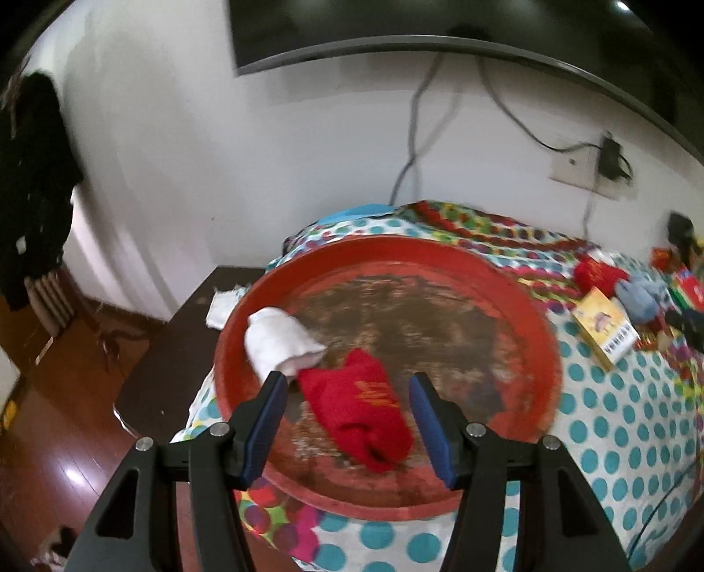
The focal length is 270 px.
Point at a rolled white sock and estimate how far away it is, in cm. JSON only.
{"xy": [278, 343], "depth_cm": 22.1}
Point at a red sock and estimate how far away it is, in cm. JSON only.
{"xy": [360, 410], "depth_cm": 15.8}
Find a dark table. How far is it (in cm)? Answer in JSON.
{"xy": [177, 347], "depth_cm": 48.4}
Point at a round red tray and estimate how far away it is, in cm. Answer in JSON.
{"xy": [542, 326], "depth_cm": 21.7}
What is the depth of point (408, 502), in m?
0.151
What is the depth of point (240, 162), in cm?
48.8
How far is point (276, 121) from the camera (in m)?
0.413
